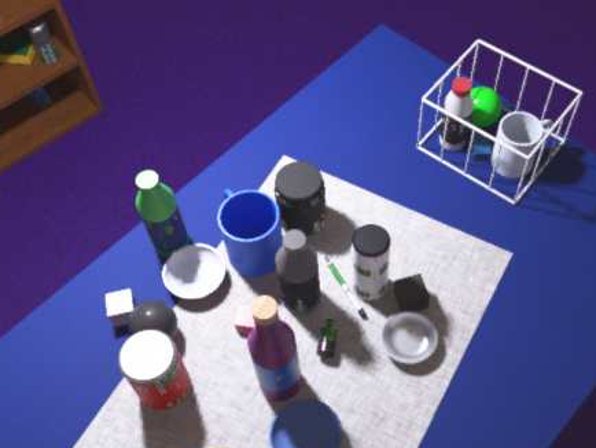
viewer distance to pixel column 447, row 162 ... 1254 mm
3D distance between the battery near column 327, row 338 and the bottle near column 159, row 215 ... 294 mm
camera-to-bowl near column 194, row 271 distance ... 1174 mm
